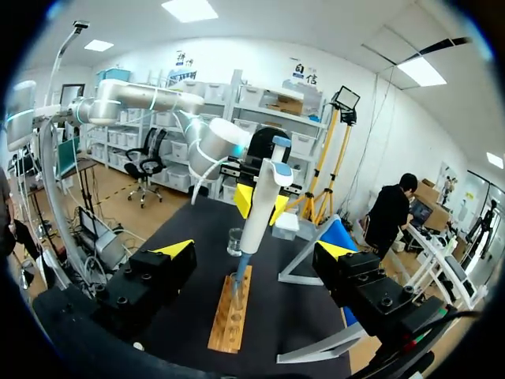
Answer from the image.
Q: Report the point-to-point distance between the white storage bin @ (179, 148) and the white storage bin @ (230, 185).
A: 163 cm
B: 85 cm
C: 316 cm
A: B
